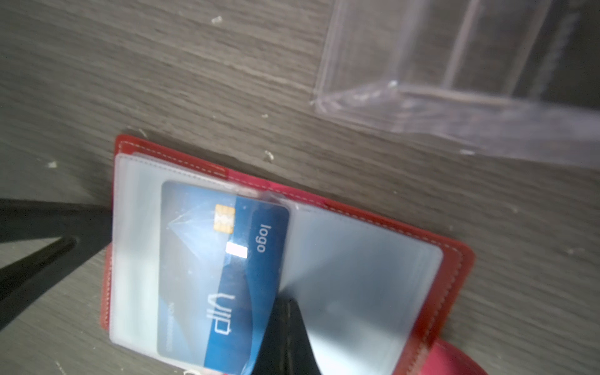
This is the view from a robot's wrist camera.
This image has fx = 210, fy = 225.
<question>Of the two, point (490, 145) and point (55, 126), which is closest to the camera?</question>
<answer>Point (490, 145)</answer>
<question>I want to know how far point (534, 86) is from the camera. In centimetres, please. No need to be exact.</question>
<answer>About 7 centimeters</answer>
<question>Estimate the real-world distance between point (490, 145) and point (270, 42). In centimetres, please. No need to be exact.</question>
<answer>About 9 centimeters</answer>
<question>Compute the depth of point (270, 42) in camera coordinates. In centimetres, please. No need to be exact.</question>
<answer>About 8 centimeters</answer>
